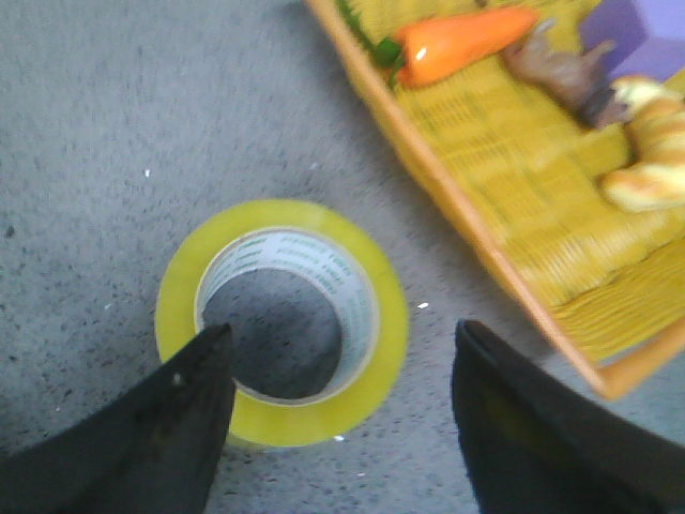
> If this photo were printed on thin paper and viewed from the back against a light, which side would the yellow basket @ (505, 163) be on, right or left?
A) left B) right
A
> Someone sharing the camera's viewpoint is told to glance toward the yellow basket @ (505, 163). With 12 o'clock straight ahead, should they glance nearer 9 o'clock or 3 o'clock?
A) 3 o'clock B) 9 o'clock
A
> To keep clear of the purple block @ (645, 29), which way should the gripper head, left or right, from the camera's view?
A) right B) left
B
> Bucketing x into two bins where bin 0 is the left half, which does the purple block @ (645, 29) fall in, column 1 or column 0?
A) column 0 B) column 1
B
